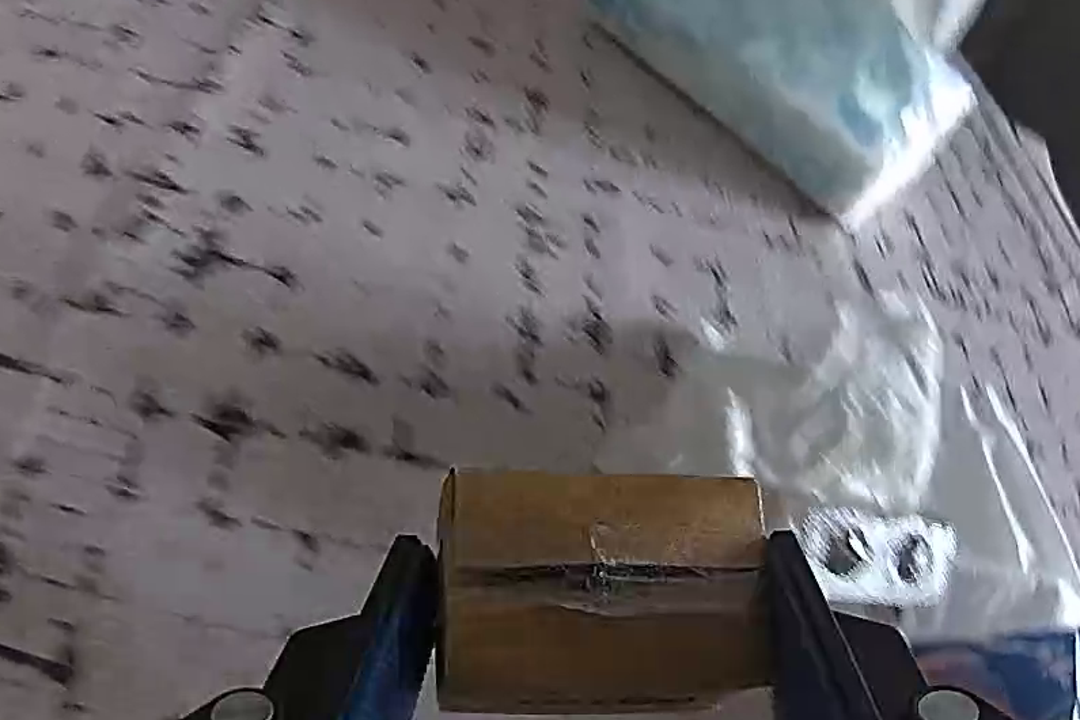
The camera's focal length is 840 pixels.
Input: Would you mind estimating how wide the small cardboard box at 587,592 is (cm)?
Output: 4.3 cm
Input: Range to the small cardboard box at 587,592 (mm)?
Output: 108 mm
